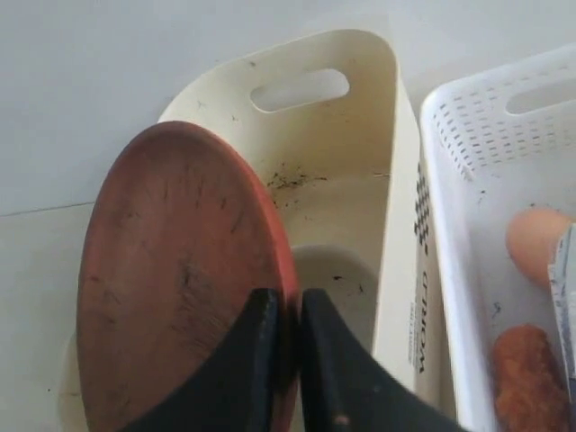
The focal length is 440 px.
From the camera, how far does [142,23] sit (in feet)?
1.009

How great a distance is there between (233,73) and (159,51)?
58mm

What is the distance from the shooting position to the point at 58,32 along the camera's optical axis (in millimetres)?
337

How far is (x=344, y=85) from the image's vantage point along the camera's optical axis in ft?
1.004

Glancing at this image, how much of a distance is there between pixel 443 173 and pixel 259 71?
0.143 meters

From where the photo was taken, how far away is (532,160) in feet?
1.023

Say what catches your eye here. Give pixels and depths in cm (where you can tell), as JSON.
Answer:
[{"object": "egg", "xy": [539, 241], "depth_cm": 25.0}, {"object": "pale bowl", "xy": [328, 271], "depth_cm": 35.0}, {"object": "round brown plate", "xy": [175, 280]}, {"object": "white lattice basket", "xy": [468, 271], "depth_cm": 26.7}, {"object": "sausage", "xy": [531, 373], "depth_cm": 22.7}, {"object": "cream bin", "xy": [396, 253], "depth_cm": 19.9}]

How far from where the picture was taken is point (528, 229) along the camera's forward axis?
0.848 feet

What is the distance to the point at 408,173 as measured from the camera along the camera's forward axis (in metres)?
0.228

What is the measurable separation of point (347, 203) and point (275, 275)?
0.262 metres

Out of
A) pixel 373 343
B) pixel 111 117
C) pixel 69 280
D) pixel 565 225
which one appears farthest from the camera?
pixel 69 280

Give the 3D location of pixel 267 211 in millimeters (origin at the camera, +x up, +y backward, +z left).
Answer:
(-4, -125, 5)

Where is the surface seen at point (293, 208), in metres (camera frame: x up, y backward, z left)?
(-0.009, -0.401, -0.007)

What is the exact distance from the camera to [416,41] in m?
0.271

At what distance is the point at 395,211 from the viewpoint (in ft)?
0.652

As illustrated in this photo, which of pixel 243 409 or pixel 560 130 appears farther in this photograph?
pixel 560 130

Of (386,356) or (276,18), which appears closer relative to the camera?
(386,356)

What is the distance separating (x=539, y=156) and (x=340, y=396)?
0.297 m
